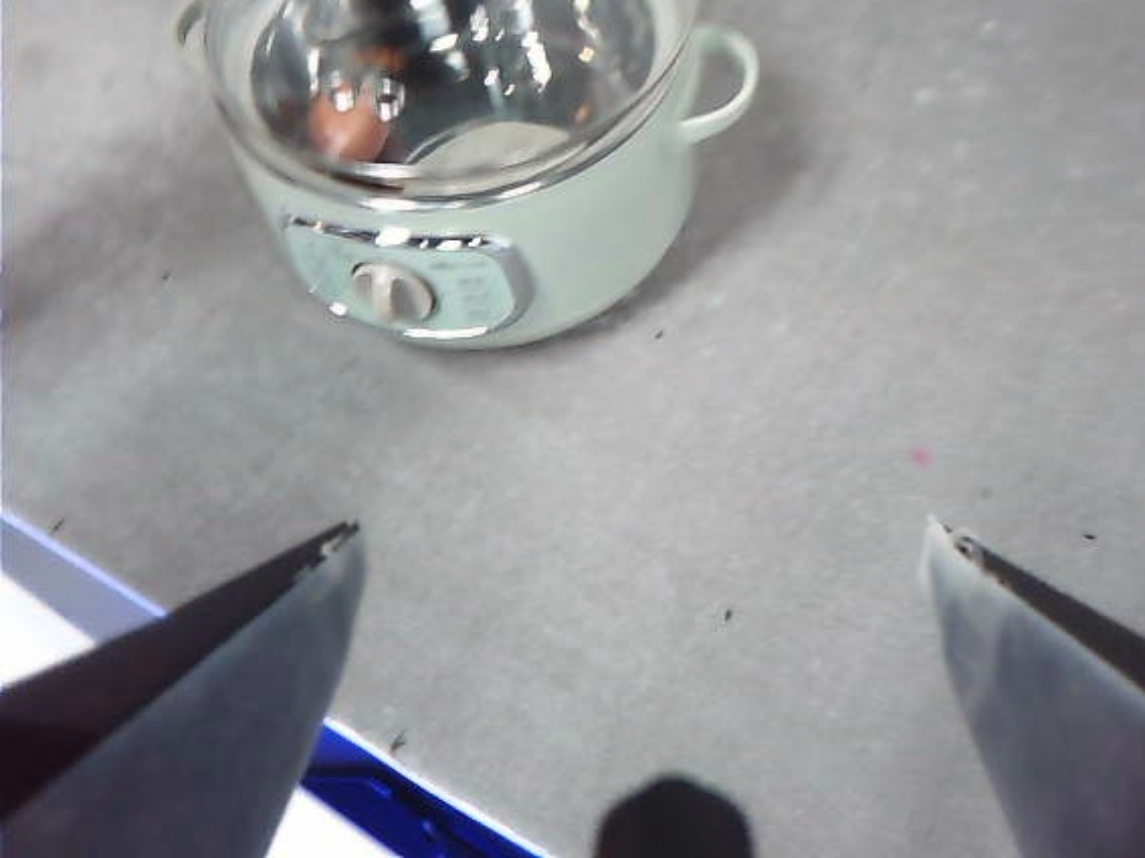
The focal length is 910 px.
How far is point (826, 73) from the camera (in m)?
0.619
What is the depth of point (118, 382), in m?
0.507
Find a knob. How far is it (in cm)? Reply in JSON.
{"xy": [396, 293], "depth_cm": 44.3}
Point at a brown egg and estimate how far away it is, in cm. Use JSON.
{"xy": [352, 136], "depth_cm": 50.1}
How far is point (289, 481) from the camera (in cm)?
47.7
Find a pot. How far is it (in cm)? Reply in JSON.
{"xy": [465, 136], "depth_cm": 57.8}
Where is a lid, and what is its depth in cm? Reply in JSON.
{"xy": [414, 71], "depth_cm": 54.7}
